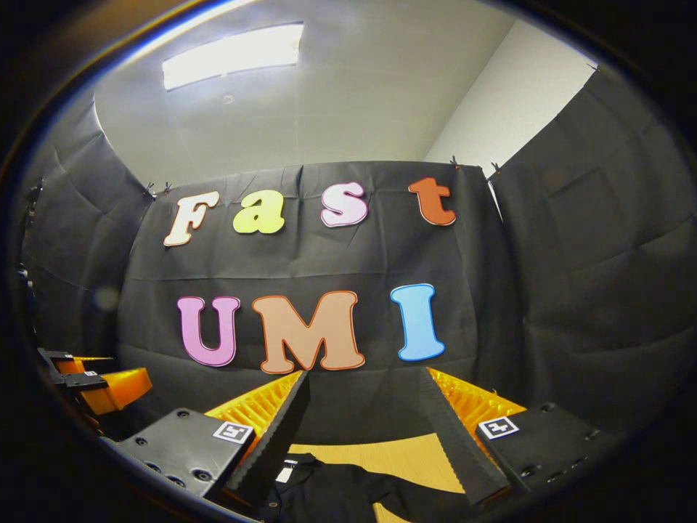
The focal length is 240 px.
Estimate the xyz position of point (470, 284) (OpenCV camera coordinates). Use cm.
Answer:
(44.5, 8.6, 79.4)

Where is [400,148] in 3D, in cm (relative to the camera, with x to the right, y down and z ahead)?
(52.8, -136.7, 223.8)

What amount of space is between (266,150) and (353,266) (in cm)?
197.5

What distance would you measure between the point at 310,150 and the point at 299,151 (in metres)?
0.109

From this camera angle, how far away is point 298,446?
563 millimetres

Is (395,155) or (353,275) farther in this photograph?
(395,155)

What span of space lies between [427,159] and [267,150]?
1641 mm

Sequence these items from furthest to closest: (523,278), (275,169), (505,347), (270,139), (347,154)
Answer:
(347,154) → (270,139) → (275,169) → (523,278) → (505,347)

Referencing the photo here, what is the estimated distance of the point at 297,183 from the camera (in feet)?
3.294

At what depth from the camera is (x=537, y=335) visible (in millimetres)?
671

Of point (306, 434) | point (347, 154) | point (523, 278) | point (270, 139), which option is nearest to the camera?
point (306, 434)

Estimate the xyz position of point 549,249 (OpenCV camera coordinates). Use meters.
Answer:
(0.796, -0.082, 0.708)

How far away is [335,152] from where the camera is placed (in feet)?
7.302

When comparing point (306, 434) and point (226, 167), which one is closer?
point (306, 434)

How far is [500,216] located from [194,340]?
4.803 feet

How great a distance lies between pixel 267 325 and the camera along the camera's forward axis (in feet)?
2.404

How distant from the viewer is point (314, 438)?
1.881ft

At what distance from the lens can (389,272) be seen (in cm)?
81.9

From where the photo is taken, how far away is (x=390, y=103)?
1.669m

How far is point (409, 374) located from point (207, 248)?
929 millimetres

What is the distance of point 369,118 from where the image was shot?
1838 millimetres

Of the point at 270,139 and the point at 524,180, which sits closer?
the point at 524,180

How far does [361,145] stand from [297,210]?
1.689 m
